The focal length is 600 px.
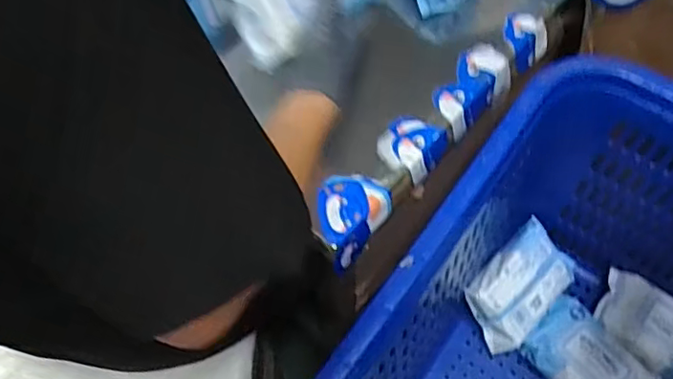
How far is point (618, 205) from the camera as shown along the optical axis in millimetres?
767

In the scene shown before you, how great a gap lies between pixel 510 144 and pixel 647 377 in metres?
0.401

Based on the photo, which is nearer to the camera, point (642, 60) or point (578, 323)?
point (642, 60)

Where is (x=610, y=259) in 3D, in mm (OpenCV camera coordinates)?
(391, 100, 852)

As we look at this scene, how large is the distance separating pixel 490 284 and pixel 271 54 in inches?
17.55

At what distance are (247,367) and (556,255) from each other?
449mm

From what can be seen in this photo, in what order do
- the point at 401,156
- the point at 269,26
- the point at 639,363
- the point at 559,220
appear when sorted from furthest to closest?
the point at 559,220 → the point at 639,363 → the point at 401,156 → the point at 269,26

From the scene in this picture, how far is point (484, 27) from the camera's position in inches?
28.67

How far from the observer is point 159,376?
685mm

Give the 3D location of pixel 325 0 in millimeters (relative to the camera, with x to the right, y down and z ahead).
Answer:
(-10, -178, 562)

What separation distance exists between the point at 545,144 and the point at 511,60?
0.145 m

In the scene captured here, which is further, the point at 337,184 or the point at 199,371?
the point at 199,371

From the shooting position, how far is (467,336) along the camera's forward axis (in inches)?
33.59

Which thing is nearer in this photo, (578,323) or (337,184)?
(337,184)

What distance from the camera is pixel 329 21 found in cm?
56.5

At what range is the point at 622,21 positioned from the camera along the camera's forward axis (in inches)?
25.20

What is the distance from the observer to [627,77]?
63.7cm

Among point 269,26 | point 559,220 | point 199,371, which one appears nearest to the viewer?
point 269,26

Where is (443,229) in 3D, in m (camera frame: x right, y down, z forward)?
(0.101, 0.037, 0.563)

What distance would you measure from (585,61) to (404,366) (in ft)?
1.517

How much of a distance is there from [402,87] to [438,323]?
1.181ft

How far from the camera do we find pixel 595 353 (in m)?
0.775

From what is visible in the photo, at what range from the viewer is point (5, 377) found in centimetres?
66.8
